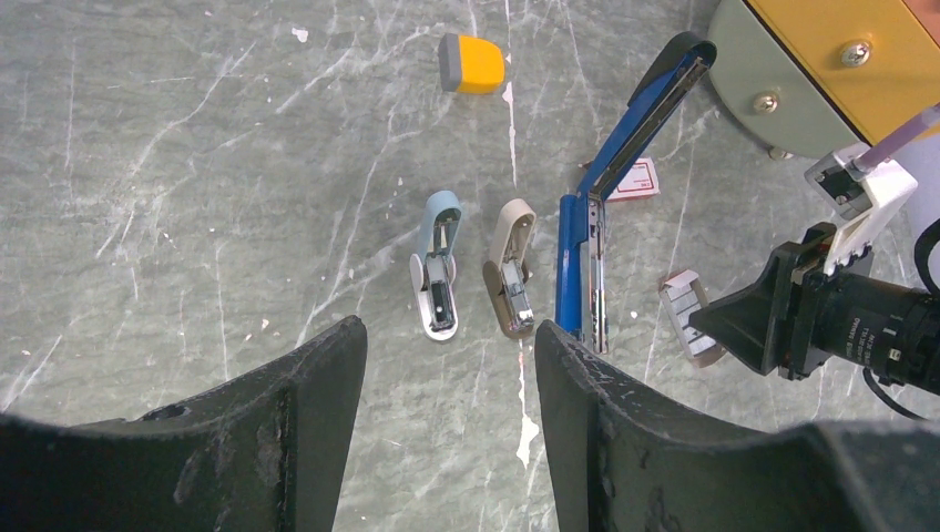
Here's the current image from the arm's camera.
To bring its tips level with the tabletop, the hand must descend 8.1 in.
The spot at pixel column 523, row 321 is 0.7 in above the tabletop.
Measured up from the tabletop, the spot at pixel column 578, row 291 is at 0.6 in.
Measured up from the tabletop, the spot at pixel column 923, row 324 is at 7.5 in.
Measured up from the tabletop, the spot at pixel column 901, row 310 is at 7.1 in.
